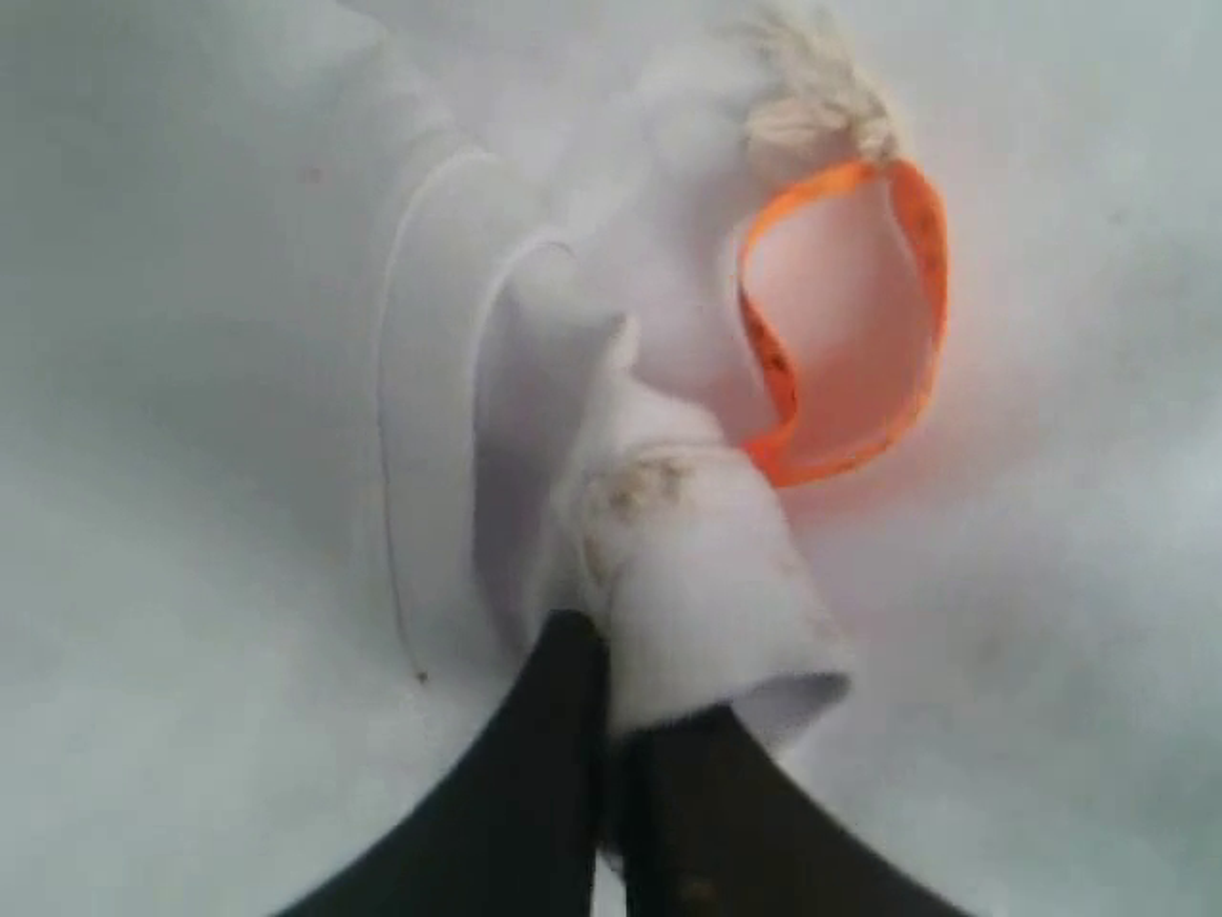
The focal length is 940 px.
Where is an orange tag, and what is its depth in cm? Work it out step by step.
Position in the image: (913, 199)
Edges: (843, 165), (843, 470)
Apparent size = 470 - 165 = 305 px
True size ~ 4.2 cm
Distance = focal length * true size / apparent size = 940 * 4.2 / 305 = 12.9 cm
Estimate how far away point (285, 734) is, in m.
0.169
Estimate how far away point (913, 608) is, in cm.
12.5
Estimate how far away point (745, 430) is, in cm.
13.6
